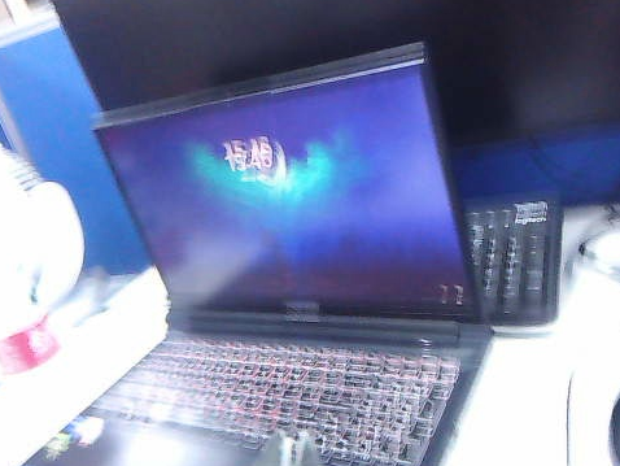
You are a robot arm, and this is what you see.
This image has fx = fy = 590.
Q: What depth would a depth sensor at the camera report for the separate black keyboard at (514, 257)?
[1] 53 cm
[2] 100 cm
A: [1] 53 cm
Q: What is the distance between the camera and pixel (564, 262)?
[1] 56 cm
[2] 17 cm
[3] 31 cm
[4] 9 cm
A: [1] 56 cm
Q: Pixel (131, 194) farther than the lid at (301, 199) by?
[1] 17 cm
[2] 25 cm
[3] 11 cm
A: [3] 11 cm
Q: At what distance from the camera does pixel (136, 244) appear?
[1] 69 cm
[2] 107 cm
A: [2] 107 cm
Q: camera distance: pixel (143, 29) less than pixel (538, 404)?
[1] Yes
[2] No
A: [2] No
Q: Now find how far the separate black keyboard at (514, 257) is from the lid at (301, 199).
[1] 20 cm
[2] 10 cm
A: [1] 20 cm
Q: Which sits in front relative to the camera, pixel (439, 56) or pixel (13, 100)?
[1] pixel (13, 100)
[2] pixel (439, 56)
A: [2] pixel (439, 56)
